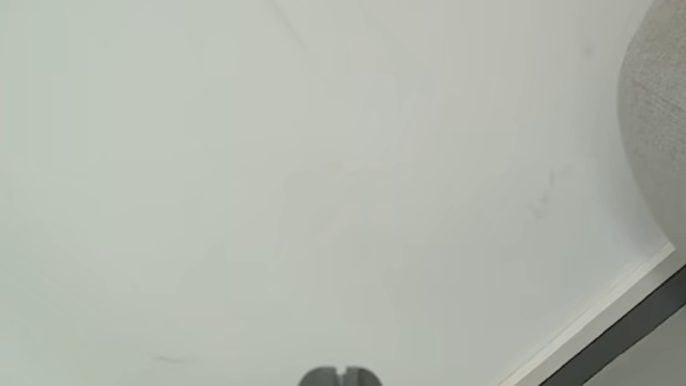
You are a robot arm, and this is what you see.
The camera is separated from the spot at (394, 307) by 63.4 centimetres.
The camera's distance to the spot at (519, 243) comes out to 62.2 centimetres.
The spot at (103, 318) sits 61.2 centimetres from the camera.
